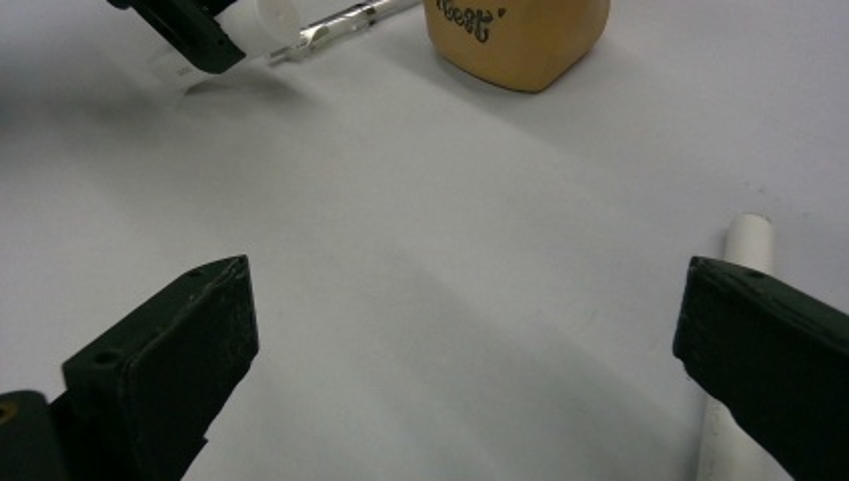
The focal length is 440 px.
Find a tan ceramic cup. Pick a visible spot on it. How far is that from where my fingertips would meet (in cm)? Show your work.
Where the fingertips would meet: at (458, 265), depth ~ 11.2 cm
Tan ceramic cup: at (513, 41), depth ~ 17.7 cm
Forward = object depth - fingertip depth = 17.7 - 11.2 = 6.5 cm
Right of the fingertips ~ 2.8 cm
Down from the fingertips ~ -8.7 cm
Straight-line distance = sqrt(forward**2 + right**2 + down**2) = sqrt(6.5**2 + 2.8**2 + (-8.7)**2) = 11.2 cm
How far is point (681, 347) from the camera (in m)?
0.084
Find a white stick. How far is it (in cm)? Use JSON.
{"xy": [731, 455], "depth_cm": 11.3}
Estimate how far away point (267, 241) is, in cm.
17.3
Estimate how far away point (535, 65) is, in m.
0.184
